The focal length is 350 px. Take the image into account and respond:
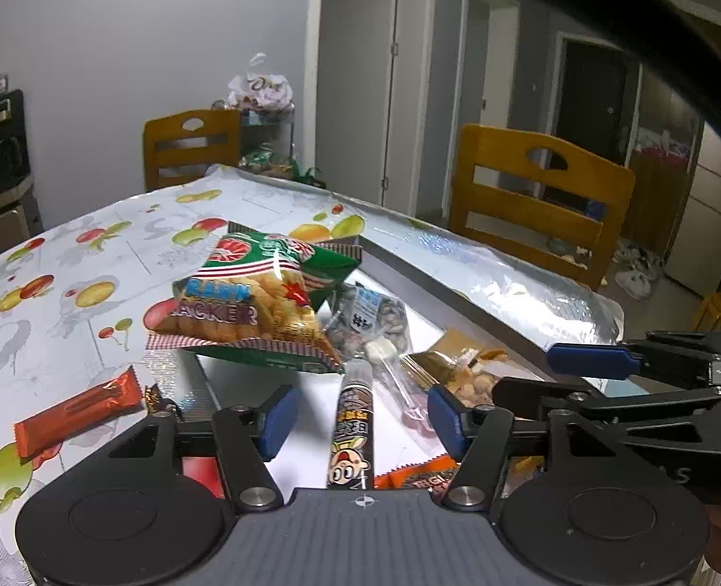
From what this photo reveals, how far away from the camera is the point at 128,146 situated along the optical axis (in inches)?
43.85

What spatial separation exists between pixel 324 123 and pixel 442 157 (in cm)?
97.9

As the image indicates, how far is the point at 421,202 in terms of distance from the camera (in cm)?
259.2

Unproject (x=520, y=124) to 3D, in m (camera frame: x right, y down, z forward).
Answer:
(1.598, -1.711, 3.039)

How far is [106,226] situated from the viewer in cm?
48.8

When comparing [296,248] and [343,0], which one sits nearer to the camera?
[296,248]

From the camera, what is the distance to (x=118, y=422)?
19.2 cm

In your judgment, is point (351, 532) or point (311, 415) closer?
point (351, 532)

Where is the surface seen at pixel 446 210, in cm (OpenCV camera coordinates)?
(70.4, -68.1, 282.1)

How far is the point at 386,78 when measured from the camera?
2.175 metres

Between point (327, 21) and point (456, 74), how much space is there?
108.5 centimetres

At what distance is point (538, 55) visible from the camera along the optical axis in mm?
2723

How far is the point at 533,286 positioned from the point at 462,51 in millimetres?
2609

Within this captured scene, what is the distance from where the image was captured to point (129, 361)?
0.795 feet

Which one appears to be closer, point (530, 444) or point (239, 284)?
point (530, 444)

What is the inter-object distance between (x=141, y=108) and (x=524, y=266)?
146.2 cm

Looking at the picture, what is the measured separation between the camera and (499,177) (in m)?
3.018
